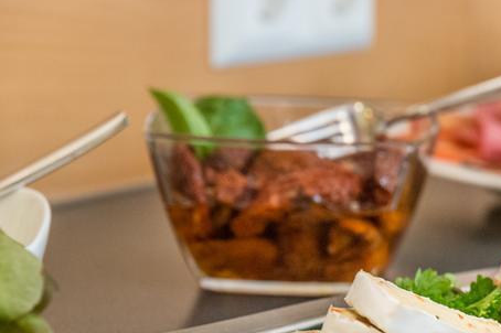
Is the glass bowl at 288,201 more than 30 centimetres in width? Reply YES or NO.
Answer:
NO
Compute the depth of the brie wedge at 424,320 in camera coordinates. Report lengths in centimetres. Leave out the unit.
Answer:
90.0
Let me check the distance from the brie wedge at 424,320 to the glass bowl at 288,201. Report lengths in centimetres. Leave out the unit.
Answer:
16.6
